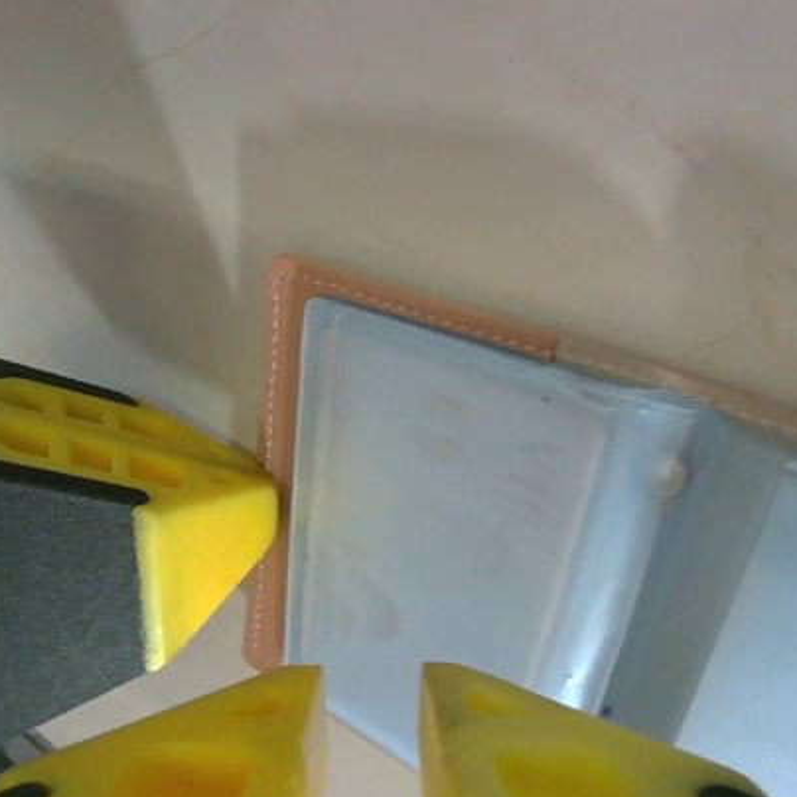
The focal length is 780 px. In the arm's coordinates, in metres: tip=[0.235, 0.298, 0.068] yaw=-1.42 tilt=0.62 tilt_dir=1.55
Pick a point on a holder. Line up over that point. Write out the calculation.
Holder: at (525, 525)
Going straight down, the gripper lands at: (529, 550)
Offset right in the image ~ 0.000 m
Offset up in the image ~ 0.004 m
Image right, in the arm's axes = (cos(yaw), sin(yaw)) = (cos(-1.42), sin(-1.42)) = (0.150, -0.989)
Image up, in the arm's axes = (-sin(yaw), cos(yaw)) = (0.989, 0.150)
Move = offset right * image right + offset up * image up = 0.000 * (0.150, -0.989) + 0.004 * (0.989, 0.150) = (0.004, 0.001) m
Goal = tip + move = (0.235, 0.298) + (0.004, 0.001) = (0.239, 0.299) m
Distance to move = sqrt(0.004**2 + 0.001**2) = 0.004 m
Lined up before moving (within 0.02 m)? 0.004 < 0.02, so yes
